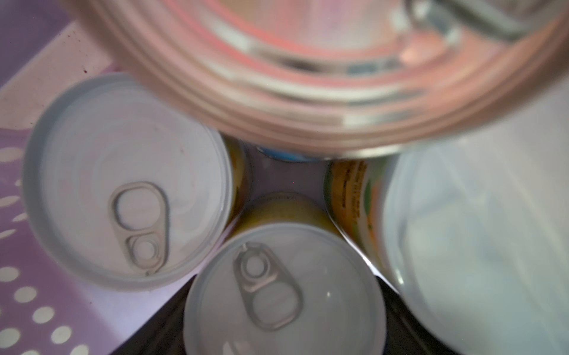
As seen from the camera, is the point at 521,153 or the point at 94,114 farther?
the point at 94,114

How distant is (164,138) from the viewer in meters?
0.072

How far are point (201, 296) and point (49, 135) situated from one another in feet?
0.250

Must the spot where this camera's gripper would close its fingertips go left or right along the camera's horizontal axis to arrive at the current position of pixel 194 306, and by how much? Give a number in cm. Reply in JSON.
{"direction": "left", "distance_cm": 3.2}

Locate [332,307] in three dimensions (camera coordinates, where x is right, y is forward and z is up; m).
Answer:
(0.018, 0.073, -0.046)

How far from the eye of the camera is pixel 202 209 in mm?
74

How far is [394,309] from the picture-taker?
72 millimetres

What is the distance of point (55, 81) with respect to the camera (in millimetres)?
128

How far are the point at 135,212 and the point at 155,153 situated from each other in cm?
2.3

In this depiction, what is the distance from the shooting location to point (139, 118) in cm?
7.1

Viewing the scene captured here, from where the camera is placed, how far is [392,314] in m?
0.072

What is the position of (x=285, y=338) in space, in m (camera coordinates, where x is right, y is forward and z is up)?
(0.000, 0.073, -0.057)

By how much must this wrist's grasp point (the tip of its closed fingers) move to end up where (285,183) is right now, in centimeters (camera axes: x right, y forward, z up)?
(0.0, 3.8, 4.4)

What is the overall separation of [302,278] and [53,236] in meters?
0.091

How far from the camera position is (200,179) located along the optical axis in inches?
2.89

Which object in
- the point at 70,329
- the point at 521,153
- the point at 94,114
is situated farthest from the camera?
the point at 70,329

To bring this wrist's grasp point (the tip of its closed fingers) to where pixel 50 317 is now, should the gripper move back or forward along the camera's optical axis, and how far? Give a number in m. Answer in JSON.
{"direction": "forward", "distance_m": 0.021}

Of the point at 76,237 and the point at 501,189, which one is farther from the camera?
the point at 76,237

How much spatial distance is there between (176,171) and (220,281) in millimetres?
41

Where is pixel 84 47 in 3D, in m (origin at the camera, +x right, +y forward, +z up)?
(-0.129, 0.127, 0.076)

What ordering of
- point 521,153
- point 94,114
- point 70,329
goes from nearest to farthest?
point 521,153
point 94,114
point 70,329

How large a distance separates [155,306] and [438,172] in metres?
0.175

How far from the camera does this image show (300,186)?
13.3cm

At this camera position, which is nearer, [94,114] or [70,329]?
[94,114]

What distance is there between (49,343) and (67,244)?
8.8 centimetres

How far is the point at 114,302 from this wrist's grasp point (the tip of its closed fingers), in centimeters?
12.6

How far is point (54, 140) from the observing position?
71 mm
